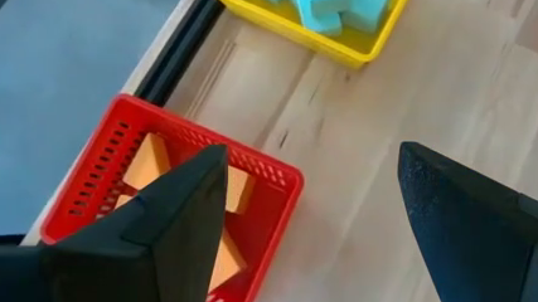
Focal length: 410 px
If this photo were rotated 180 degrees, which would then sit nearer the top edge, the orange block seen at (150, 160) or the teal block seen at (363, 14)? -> the orange block
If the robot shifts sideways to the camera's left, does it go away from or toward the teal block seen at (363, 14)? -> away from
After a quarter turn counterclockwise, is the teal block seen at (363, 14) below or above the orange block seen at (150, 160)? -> above
